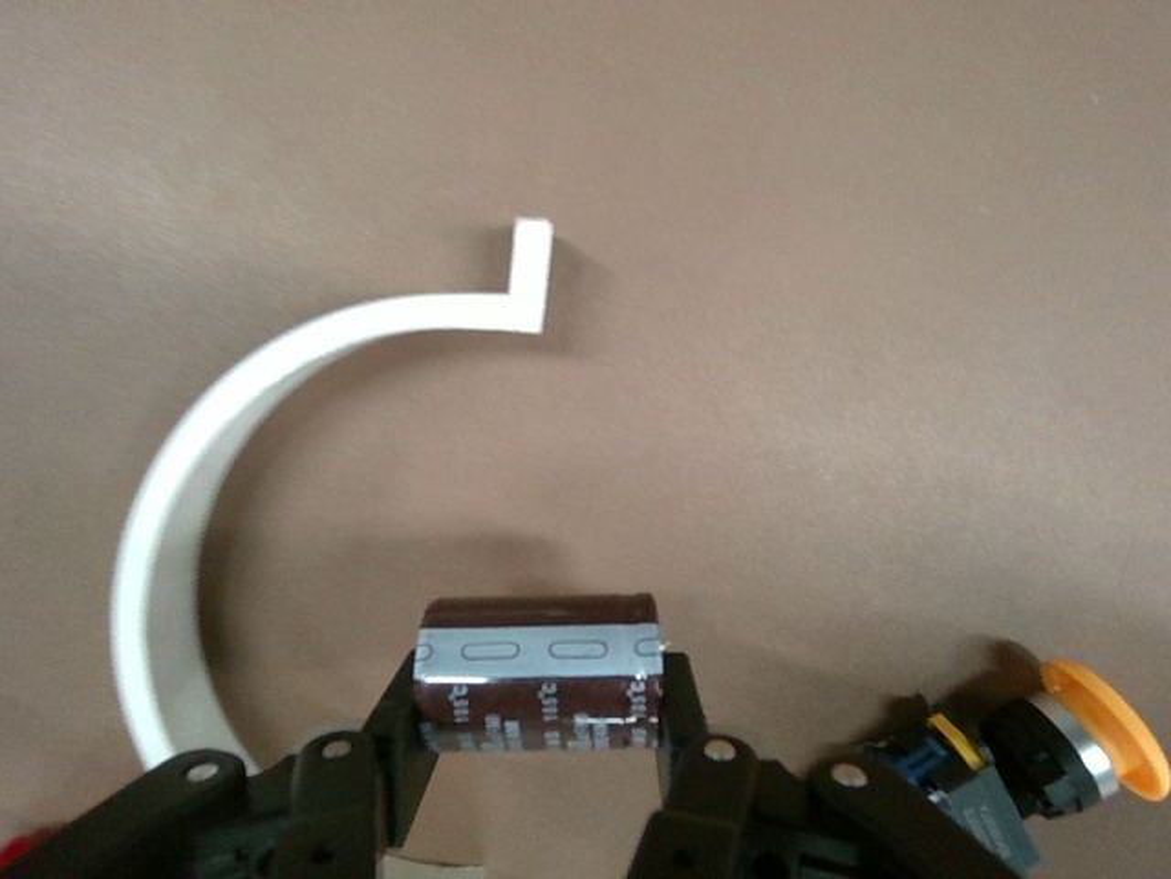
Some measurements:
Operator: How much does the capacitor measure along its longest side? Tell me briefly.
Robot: around 4.7 centimetres
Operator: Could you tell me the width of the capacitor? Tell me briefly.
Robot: It's about 2.9 centimetres across.
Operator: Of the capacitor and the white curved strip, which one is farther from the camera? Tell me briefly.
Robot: The white curved strip, by depth.
